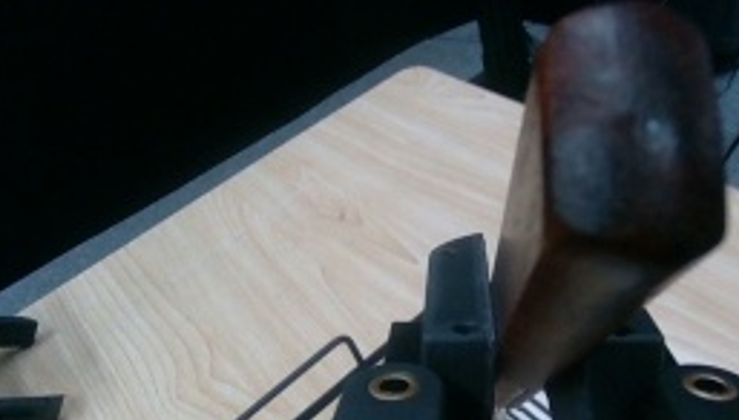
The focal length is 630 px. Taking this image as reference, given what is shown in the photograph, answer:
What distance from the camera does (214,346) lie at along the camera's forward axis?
459mm

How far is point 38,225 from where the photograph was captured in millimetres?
1031

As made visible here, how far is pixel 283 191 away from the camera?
581 millimetres

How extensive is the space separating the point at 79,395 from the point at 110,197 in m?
0.67

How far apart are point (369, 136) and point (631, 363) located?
0.55 meters

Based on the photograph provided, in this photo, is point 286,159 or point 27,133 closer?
point 286,159

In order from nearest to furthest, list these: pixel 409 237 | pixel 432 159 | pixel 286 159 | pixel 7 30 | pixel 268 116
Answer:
1. pixel 409 237
2. pixel 432 159
3. pixel 286 159
4. pixel 7 30
5. pixel 268 116

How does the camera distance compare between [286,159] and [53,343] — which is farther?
[286,159]

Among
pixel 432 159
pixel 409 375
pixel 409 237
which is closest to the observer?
pixel 409 375

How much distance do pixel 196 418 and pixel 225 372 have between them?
36mm

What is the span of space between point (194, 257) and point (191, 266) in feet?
0.03

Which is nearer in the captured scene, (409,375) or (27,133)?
(409,375)

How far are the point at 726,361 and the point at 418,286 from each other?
0.681ft

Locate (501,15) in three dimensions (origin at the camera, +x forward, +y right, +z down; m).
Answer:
(1.568, 0.334, -0.482)

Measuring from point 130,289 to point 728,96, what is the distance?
1506mm

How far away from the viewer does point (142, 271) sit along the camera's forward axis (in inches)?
21.66

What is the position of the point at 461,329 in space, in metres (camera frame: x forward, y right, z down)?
(0.079, 0.012, 0.015)

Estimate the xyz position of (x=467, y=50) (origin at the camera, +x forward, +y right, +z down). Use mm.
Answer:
(1903, 301, -479)

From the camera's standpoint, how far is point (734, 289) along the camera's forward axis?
36.6 centimetres

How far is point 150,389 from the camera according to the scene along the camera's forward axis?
0.45 metres

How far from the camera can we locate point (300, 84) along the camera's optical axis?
4.131 ft

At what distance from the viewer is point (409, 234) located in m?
0.49

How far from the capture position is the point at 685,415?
0.203 ft
